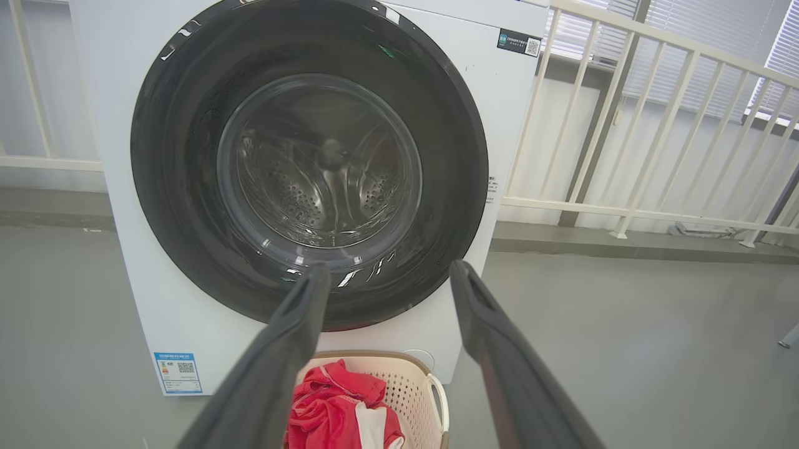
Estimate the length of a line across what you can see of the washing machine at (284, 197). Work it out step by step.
Real size: about 58.3 cm
Opposite edges: (110, 197), (500, 197)
Size in pixels = 500 - 110 = 390 px
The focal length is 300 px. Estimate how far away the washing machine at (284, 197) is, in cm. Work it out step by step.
Depth = focal length * real size / size in pixels = 300 * 58.3 / 390 = 44.8 cm
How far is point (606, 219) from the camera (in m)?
1.708
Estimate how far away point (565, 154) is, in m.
1.543
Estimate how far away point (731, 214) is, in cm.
176.3
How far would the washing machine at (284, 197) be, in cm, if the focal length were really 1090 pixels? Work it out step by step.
Depth = focal length * real size / size in pixels = 1090 * 58.3 / 390 = 162.9 cm
